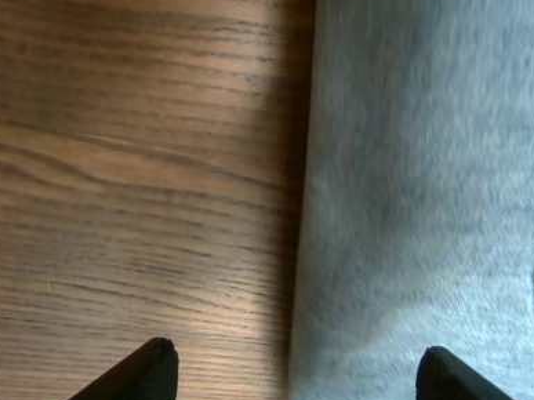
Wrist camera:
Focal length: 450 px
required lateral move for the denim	right
